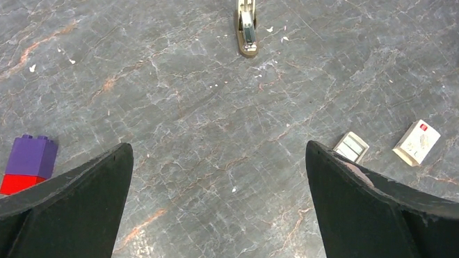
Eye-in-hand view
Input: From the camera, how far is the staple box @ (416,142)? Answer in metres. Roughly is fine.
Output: 0.37 metres
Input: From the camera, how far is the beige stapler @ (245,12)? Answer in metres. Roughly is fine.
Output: 0.40 metres
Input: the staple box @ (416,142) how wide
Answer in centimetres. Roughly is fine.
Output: 3 centimetres
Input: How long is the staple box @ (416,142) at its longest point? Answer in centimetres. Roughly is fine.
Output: 6 centimetres
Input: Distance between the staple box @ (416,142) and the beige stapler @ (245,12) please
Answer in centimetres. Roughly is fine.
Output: 27 centimetres
